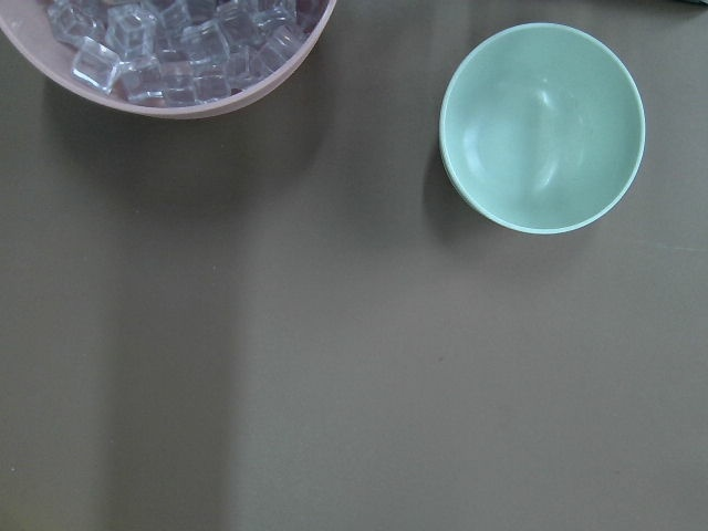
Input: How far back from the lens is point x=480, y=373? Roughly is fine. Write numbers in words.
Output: thirty-eight centimetres
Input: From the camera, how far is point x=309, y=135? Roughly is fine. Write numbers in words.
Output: thirty-seven centimetres
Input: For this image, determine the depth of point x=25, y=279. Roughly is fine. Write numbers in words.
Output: thirty-six centimetres
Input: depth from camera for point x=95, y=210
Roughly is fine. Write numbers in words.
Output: thirty-six centimetres
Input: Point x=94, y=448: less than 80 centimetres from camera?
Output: yes
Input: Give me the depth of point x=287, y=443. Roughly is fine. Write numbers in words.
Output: thirty-seven centimetres
